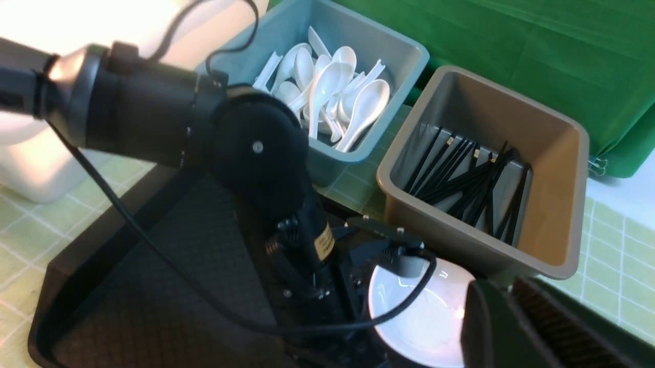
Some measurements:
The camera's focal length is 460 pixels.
**Question:** Give me the range from the camera to the dish at column 425, row 316. In centimetres, please. Digits only.
**Answer:** 47.5

**Question:** Give me the range from the camera to the point at column 279, row 323. In centimetres, please. Digits only.
**Answer:** 32.0

**Question:** Give me the range from the camera to the point at column 227, row 259. In centimetres, please. Digits only.
**Answer:** 50.6

**Question:** Give me the range from the camera to the point at column 30, row 141. In centimetres, please. Digits only.
**Answer:** 43.5

